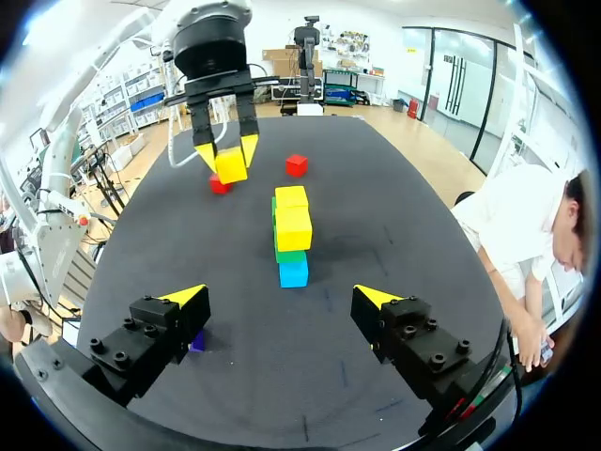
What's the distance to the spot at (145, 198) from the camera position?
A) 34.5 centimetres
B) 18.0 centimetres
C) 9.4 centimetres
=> A) 34.5 centimetres
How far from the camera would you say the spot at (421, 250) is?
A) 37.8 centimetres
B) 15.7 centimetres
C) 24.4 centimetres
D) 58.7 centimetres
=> C) 24.4 centimetres
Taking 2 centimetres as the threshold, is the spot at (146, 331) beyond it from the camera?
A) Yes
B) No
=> A) Yes
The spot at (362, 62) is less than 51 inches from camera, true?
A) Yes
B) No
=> B) No
